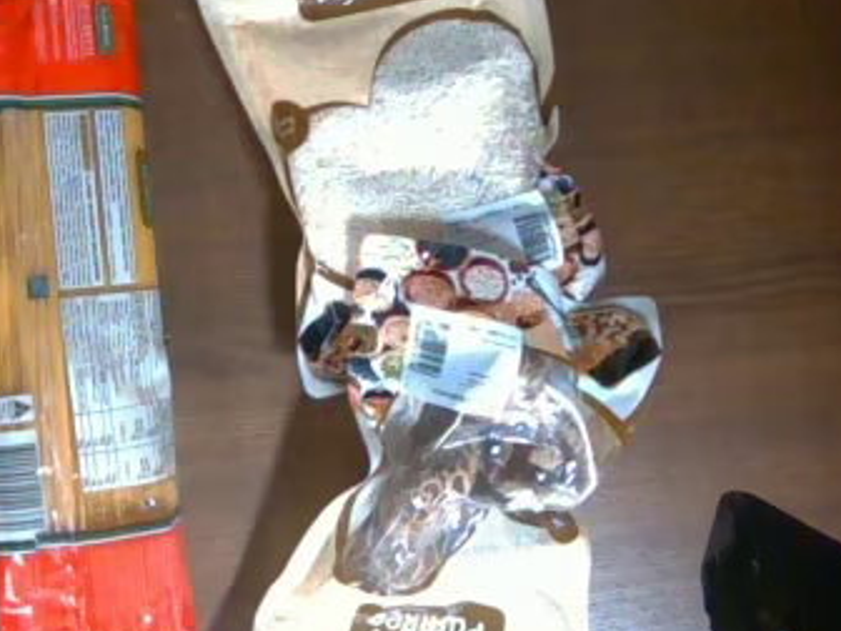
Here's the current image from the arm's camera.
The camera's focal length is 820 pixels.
[request] What lateral offset separates the pasta packet at (61,311) from the gripper's fingertips?
[reply] It comes to 103 mm to the left.
[request] From the fingertips, how far forward (along the gripper axis) is the pasta packet at (61,311)?
[reply] 218 mm.
